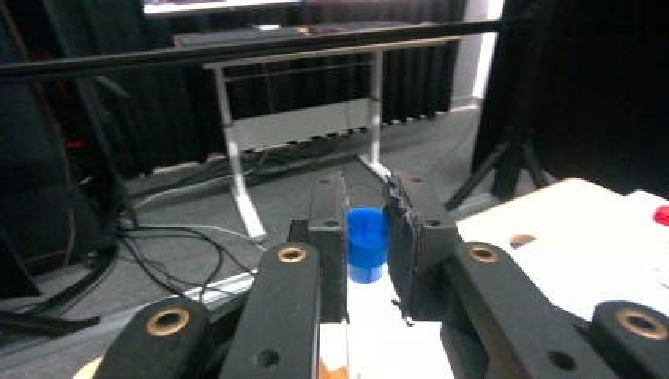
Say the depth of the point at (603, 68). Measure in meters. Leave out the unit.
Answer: 1.08
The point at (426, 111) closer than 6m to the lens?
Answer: Yes
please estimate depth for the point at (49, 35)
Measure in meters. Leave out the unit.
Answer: 1.21
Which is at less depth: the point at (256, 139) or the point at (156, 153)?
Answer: point at (256, 139)
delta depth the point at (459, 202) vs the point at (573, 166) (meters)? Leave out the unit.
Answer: 0.28
